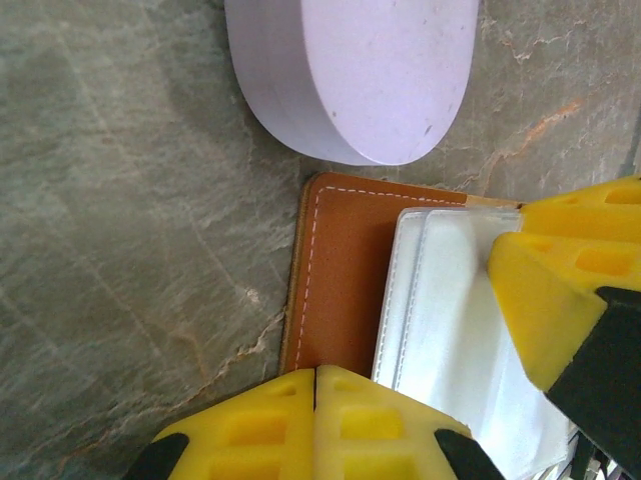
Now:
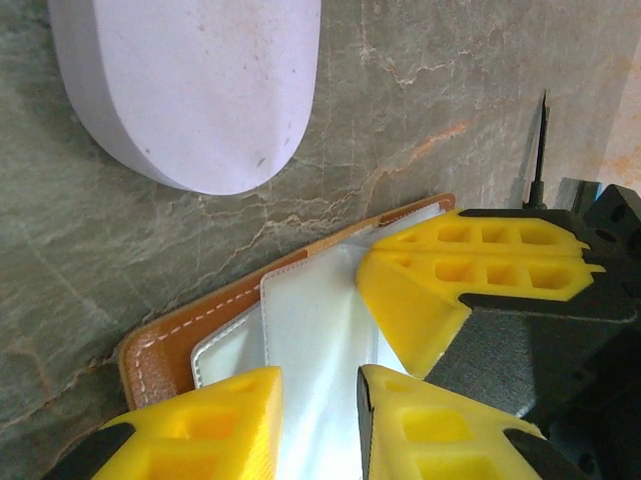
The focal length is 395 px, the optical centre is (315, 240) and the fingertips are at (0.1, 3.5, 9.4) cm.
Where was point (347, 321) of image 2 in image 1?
[466, 311]
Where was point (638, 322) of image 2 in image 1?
out of view
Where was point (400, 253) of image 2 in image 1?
[538, 237]
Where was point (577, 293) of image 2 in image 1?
out of view
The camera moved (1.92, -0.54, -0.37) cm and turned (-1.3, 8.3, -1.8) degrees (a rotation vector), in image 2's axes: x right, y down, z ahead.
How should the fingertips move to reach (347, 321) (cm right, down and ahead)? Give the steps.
In image 1: (466, 311)
Lens distortion: small
Without the rotation = (466, 311) rotated by (1.3, -8.3, 1.8) degrees = (401, 303)
Disparity in x = 401 − 347 = 54 px
Pixels from centre = 401 − 315 = 86 px
Depth = (focal length × move right − pixels from centre × move ahead) ÷ disparity = (395 × 1.92 − 86 × (-0.37)) ÷ 54 = (758.4 − (-31.82)) ÷ 54 = 790.22 ÷ 54 = 14.6 cm
Right of the camera = (x − centre x) × depth ÷ focal length = (347 − 315) × 14.6 ÷ 395 = 1.2 cm
Down from the camera = (y − centre y) × depth ÷ focal length = (321 − 240) × 14.6 ÷ 395 = 3.0 cm
From the fingertips = (right, down, depth) − fingertips = (1.2, 3.0, 14.6) − (0.1, 3.5, 9.4) = (1.1, -0.5, 5.2) cm
Between the fingers? no
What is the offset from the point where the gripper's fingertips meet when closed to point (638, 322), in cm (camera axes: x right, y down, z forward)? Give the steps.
In image 1: out of view, so can't triangulate
Depth by eye ≈ 9.4 cm
Right of the camera = (x − centre x) × depth ÷ focal length = (638 − 315) × 9.4 ÷ 395 = 7.7 cm
Down from the camera = (y − centre y) × depth ÷ focal length = (322 − 240) × 9.4 ÷ 395 = 2.0 cm
From the fingertips = (right, down, depth) − fingertips = (7.7, 2.0, 9.4) − (0.1, 3.5, 9.4) = (7.6, -1.5, 0.0) cm
Between the fingers? no
